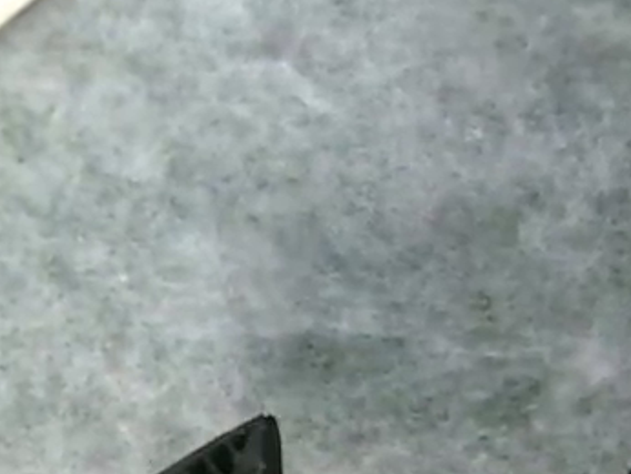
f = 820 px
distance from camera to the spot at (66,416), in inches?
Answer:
5.3 in.
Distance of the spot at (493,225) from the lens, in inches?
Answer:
Roughly 5.2 in.
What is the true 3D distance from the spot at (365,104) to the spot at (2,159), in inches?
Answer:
approx 2.3 in
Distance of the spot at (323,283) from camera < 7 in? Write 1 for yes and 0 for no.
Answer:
1
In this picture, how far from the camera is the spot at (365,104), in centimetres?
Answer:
Roughly 13.2 cm.
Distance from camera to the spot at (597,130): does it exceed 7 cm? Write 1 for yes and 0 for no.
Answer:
1
